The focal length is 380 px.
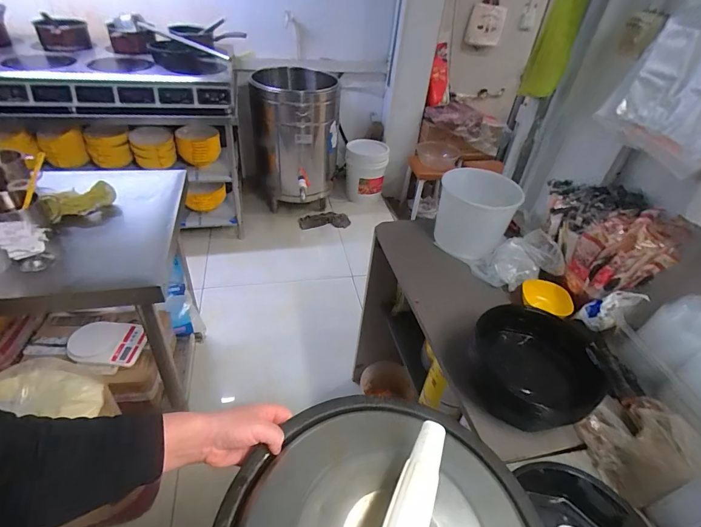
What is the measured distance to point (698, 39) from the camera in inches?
28.22

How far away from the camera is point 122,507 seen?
1.076 metres

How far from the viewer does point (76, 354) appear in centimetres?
114.6

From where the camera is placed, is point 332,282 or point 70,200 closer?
point 70,200

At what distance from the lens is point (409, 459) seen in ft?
1.287

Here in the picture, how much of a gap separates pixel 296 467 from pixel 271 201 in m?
2.167

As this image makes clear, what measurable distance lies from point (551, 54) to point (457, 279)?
670mm

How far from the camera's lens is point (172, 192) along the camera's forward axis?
3.946 ft

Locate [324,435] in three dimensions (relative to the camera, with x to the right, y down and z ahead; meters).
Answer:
(-0.032, 0.210, 0.462)

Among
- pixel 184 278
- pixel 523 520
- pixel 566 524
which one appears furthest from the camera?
pixel 184 278

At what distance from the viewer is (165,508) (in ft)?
4.337

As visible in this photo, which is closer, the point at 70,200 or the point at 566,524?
the point at 566,524

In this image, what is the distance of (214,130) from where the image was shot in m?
1.860

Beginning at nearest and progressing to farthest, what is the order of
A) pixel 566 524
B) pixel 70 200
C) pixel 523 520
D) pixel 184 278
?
pixel 523 520, pixel 566 524, pixel 70 200, pixel 184 278

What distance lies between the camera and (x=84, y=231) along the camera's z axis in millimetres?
1026

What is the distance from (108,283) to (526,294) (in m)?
0.999

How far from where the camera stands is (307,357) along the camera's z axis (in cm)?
186.4

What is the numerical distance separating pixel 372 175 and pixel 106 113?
5.097 ft

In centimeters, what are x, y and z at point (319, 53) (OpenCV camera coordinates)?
(-20.0, -136.5, 245.3)

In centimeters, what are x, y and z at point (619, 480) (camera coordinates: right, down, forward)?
(43.3, 34.9, 60.6)

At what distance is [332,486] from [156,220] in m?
0.978

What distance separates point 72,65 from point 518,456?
7.251 ft

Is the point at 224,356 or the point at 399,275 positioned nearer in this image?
the point at 399,275
